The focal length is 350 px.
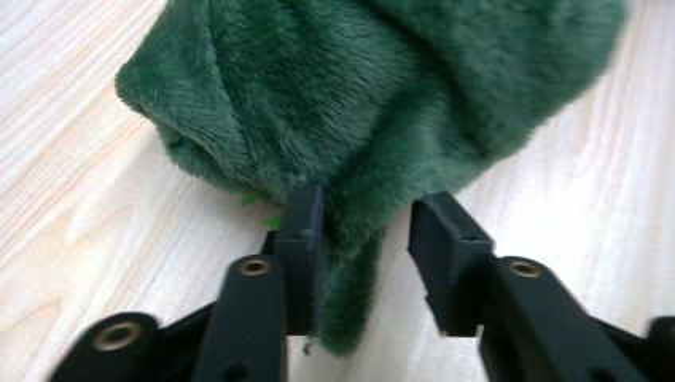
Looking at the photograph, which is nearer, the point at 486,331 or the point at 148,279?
the point at 486,331

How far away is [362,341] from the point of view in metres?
0.125

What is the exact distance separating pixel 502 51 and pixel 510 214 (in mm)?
86

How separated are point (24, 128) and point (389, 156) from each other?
0.178 m

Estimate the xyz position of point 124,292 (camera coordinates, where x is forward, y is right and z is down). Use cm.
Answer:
(13.2, -8.2, 3.9)

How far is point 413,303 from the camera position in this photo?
13.0cm

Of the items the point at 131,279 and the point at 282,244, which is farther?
the point at 131,279

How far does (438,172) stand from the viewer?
0.304 ft

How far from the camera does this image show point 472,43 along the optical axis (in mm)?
79

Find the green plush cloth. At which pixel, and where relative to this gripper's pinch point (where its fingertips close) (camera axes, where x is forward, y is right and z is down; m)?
(349,295), offset (-0.004, -0.006, 0.025)

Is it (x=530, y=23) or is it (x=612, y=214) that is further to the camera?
(x=612, y=214)

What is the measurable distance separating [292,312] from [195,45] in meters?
0.077

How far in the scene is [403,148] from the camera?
89 mm

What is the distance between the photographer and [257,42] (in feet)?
0.358

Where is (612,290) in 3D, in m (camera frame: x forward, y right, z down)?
(0.132, 0.105, 0.038)

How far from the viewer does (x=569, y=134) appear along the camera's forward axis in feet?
0.524

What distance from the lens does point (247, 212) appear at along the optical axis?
14.5cm

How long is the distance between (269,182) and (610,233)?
5.49 inches
